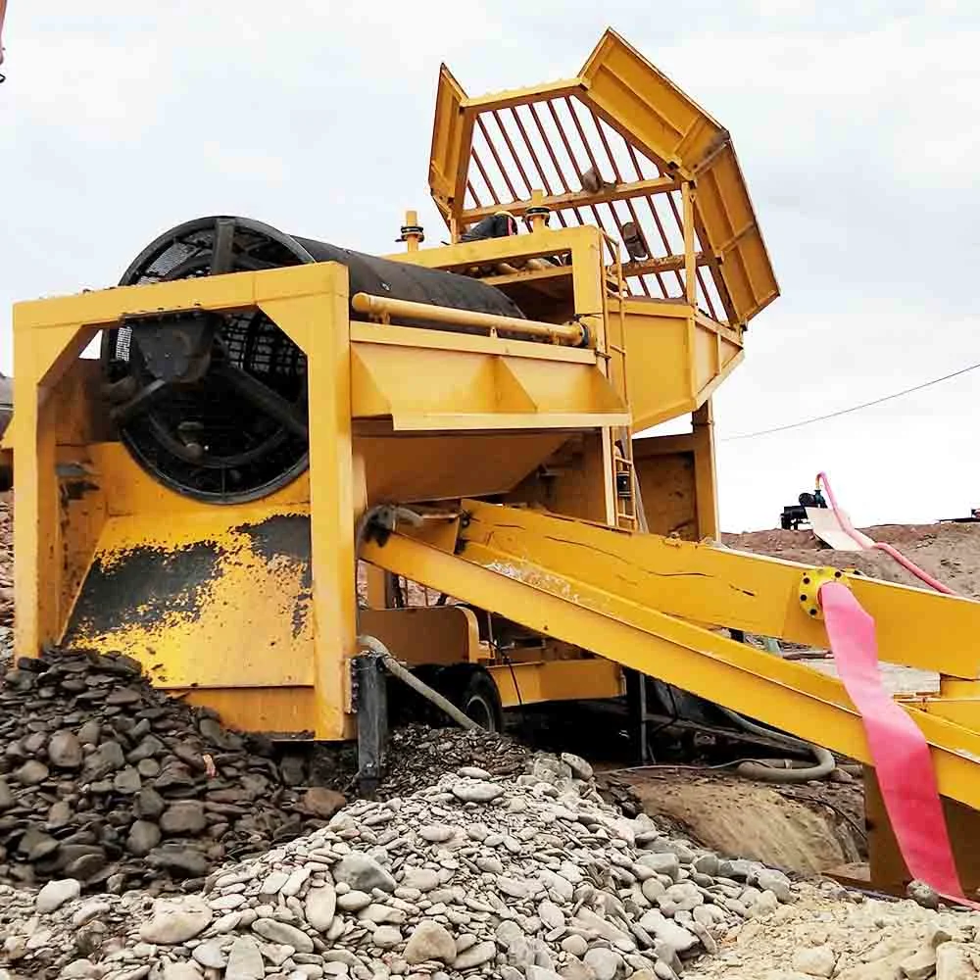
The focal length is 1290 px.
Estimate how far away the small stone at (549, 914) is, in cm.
307.4
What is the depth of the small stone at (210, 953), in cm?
273.0
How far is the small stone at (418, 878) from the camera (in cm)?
307.0
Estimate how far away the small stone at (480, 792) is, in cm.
361.5
